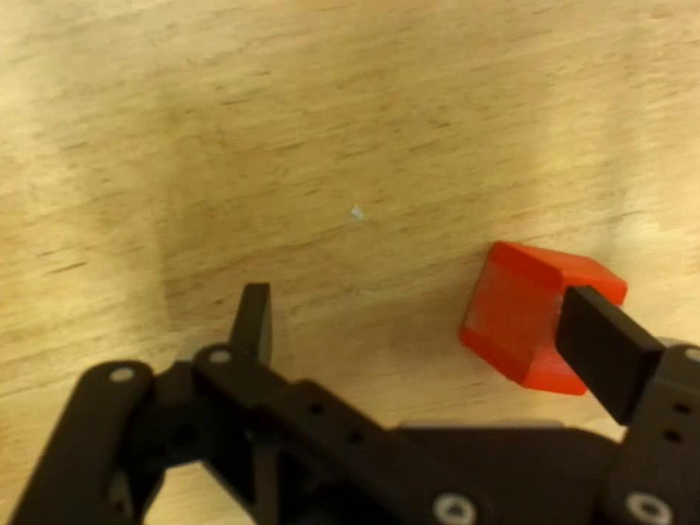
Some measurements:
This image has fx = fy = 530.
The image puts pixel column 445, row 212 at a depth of 17.9 cm.
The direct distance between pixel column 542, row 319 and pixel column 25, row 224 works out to 15.8 cm.
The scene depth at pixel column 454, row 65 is 16.4 cm.
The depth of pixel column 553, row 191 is 18.4 cm.
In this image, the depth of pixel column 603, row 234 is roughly 19.3 cm.
